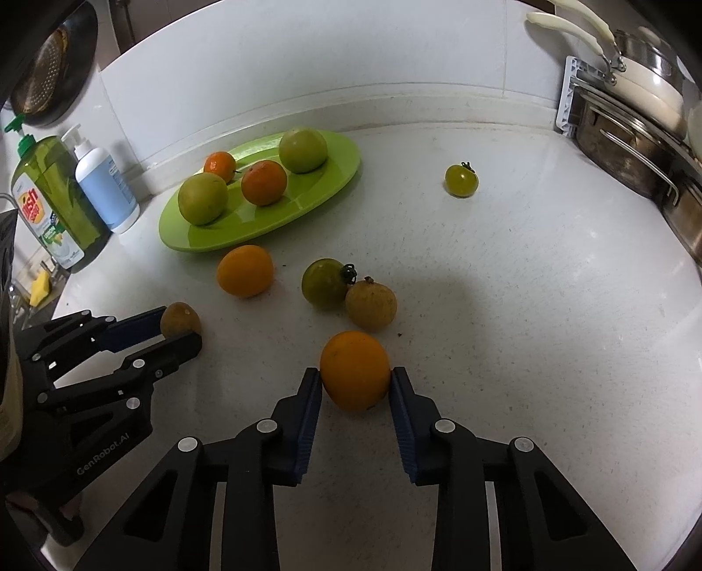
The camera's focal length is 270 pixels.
closest between the green plate and the orange seen at (x=354, y=365) = The orange
the orange seen at (x=354, y=365) width (real) = 3 cm
3D distance between the green plate seen at (x=318, y=191) and the orange seen at (x=354, y=365) = 15 cm
